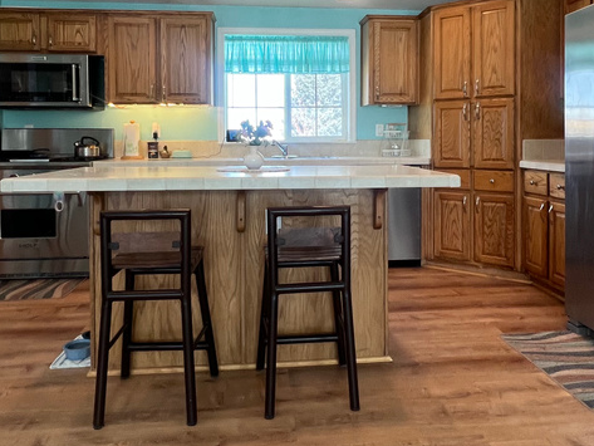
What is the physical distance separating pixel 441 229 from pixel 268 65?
2226mm

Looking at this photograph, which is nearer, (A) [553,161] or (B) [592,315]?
(B) [592,315]

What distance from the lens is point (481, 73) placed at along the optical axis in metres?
4.09

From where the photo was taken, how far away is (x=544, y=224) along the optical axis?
12.3 ft

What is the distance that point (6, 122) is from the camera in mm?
4767

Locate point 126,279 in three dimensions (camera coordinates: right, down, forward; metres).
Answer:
(-0.75, 0.23, 2.40)

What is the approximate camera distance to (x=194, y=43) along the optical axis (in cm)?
456

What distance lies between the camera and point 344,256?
2122 millimetres

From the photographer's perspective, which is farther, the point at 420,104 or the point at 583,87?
the point at 420,104

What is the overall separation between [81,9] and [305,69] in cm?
209

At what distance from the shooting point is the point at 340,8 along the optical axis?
189 inches

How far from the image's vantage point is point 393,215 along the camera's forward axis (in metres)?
4.50

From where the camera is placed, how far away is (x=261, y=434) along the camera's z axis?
2.07 meters

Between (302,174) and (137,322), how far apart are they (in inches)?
41.8

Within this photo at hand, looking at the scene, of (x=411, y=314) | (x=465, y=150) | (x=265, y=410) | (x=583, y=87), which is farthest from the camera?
(x=465, y=150)

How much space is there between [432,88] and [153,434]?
3.49 m

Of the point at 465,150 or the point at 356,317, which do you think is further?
the point at 465,150

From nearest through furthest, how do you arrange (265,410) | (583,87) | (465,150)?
(265,410), (583,87), (465,150)

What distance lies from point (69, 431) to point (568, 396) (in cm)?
202

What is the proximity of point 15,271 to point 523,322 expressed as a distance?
12.4 feet

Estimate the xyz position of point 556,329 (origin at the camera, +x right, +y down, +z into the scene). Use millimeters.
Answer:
(1503, 588, 3038)

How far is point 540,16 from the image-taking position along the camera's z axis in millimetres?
3884

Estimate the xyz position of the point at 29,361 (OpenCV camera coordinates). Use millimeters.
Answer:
(-1345, 667, 2829)
